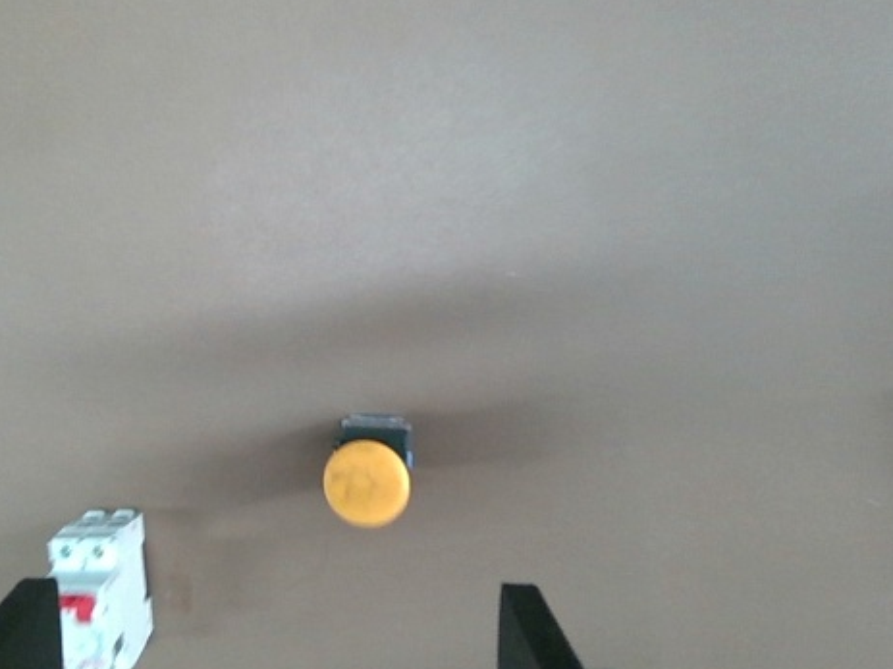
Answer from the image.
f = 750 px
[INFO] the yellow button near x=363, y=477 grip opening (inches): 1.5
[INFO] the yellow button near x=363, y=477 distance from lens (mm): 338
